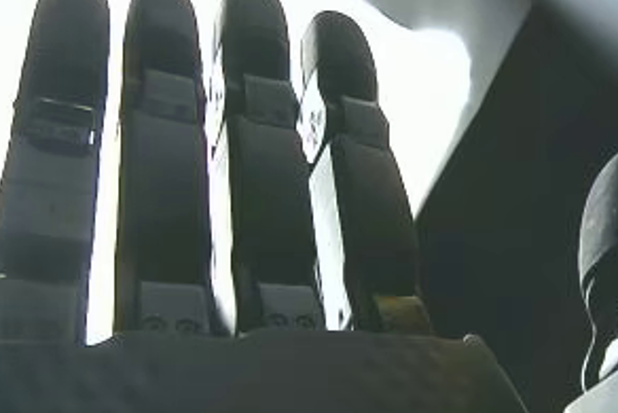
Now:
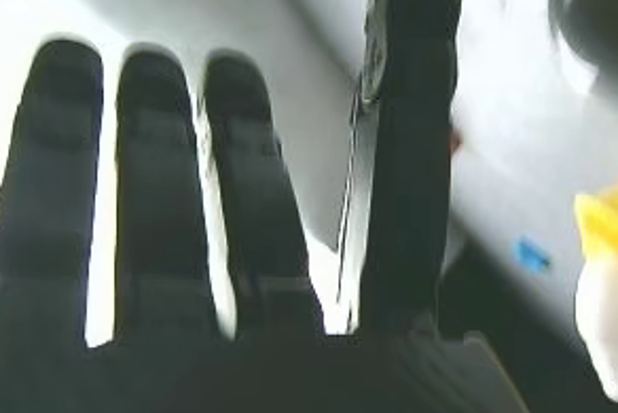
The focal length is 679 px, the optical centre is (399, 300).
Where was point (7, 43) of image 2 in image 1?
out of view
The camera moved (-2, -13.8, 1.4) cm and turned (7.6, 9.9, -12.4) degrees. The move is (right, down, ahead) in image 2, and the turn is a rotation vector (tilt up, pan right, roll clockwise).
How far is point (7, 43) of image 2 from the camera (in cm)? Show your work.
Same point in image 1: out of view, so can't triangulate
Estimated depth: about 32.9 cm
